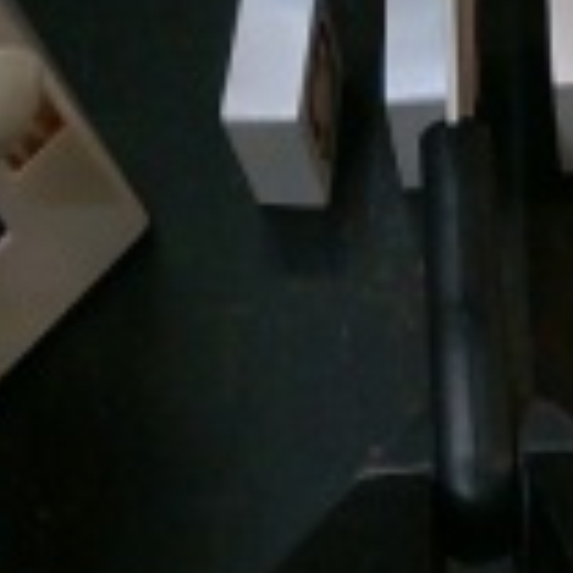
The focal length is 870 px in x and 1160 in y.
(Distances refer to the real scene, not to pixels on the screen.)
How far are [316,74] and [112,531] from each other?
0.11m

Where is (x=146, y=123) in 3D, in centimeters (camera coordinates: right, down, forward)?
(-4.3, -3.8, 28.5)

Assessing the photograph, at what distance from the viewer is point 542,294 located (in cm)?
23.0

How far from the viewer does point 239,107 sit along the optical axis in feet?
0.76

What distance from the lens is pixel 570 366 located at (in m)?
0.22

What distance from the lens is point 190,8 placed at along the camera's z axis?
0.972ft

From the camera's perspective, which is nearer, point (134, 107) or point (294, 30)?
point (294, 30)

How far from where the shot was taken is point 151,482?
0.24 metres

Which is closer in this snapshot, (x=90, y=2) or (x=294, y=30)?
(x=294, y=30)

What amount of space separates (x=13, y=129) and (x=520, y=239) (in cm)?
13.0

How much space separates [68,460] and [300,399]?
66 millimetres

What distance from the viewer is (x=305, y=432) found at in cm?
23.7

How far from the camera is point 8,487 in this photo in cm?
25.6

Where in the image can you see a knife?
(460, 112)

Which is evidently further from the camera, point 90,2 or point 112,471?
point 90,2

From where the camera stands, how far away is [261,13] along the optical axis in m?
0.24

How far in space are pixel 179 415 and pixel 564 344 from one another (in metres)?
0.11

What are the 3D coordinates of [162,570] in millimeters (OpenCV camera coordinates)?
(-31, 56, 235)
